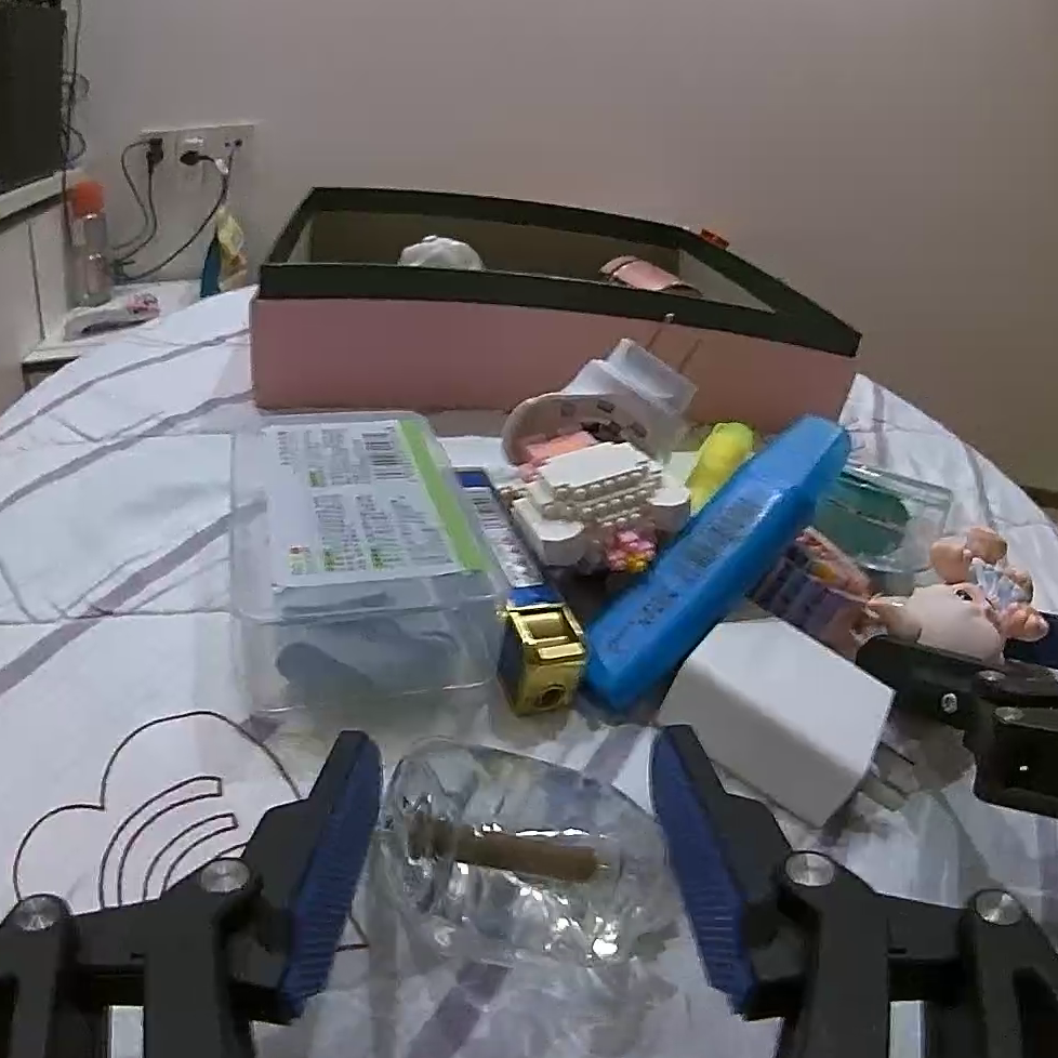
grip width for the gold lighter at column 545, row 649 (centimetres):
2.0
the blue case at column 750, row 523 real width (centimetres):
2.3
the white charger at column 785, row 713 range from camera (centimetres):
13.5
straight-line distance the blue case at column 750, row 523 to the white charger at column 785, row 713 (centimetres):
5.0
